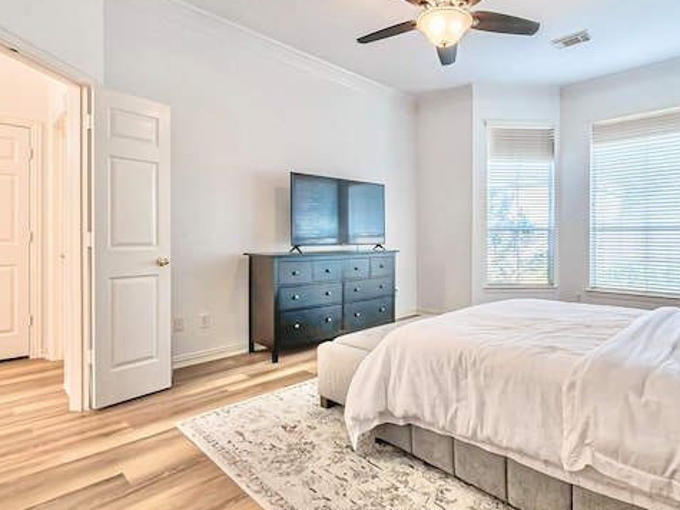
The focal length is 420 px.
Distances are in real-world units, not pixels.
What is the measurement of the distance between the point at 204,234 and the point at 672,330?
10.8ft

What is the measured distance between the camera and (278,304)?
3.68 m

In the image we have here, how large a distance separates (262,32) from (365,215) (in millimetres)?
2044

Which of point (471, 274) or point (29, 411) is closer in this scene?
point (29, 411)

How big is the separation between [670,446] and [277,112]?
3866 mm

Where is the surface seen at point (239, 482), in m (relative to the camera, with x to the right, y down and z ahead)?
(-0.44, 1.01, 1.97)

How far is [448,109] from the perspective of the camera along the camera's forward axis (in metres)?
5.19

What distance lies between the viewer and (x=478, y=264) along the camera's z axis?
500cm

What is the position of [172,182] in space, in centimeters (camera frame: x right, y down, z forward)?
(-132, -58, 351)

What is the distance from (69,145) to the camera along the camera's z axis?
290cm

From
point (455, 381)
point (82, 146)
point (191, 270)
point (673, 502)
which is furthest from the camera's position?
point (191, 270)

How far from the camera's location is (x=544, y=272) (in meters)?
4.89

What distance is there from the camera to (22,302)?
4.04 m

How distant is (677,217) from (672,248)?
0.32m

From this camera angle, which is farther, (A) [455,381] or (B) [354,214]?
(B) [354,214]

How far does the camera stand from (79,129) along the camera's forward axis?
2.81 m

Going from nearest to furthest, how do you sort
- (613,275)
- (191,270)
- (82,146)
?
(82,146), (191,270), (613,275)

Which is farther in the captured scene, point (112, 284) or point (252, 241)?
point (252, 241)

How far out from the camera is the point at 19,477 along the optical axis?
6.89ft

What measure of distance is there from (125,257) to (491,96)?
4230mm

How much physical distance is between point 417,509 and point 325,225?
9.61ft

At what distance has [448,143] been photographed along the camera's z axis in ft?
17.1

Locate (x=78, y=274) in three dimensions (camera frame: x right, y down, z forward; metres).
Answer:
(-1.64, 0.12, 2.84)
